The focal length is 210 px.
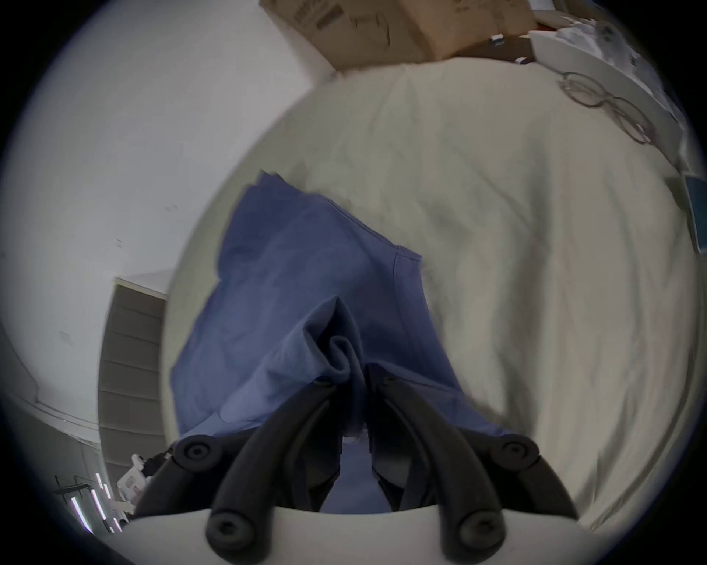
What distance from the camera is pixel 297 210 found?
252 mm

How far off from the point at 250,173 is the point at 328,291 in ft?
1.590

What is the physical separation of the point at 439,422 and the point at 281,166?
43.8 centimetres

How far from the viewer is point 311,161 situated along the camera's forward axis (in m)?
0.287

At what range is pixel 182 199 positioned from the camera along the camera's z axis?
68.6 cm

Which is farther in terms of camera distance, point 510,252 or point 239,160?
point 239,160

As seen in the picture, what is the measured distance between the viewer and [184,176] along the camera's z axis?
62.6cm

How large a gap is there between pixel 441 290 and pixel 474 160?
0.122 metres

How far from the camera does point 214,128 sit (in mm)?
553

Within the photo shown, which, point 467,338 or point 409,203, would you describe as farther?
point 409,203

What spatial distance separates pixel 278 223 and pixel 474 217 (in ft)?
0.779

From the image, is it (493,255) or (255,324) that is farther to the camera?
(255,324)

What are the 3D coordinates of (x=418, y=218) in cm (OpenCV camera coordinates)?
(5.2, -5.2, 15.7)

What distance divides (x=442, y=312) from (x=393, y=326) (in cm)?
3.6

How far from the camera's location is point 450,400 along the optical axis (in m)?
0.104

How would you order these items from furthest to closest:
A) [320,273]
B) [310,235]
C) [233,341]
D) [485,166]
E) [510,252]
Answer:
[233,341]
[310,235]
[320,273]
[485,166]
[510,252]

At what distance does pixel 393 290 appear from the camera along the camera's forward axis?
0.154m

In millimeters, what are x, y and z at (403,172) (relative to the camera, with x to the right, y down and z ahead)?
(48, -107, 181)

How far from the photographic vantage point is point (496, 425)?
8.5 centimetres

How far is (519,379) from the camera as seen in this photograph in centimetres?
8.8

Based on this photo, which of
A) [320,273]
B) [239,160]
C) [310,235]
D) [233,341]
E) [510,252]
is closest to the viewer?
[510,252]

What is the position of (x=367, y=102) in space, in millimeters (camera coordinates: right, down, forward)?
(24, -312, 274)

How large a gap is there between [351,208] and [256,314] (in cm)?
16.9
